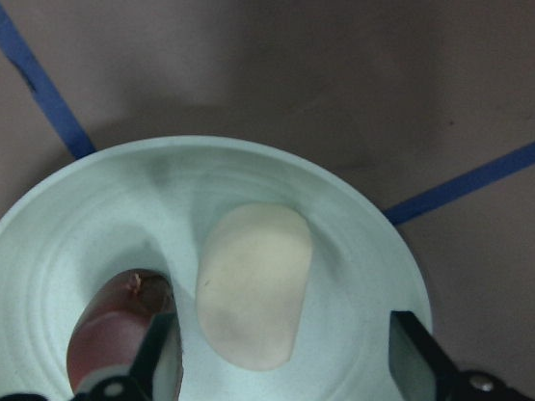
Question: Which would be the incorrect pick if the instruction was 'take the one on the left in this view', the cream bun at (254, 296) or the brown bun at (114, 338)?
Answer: The cream bun.

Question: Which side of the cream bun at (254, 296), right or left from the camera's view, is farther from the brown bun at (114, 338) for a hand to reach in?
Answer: Right.

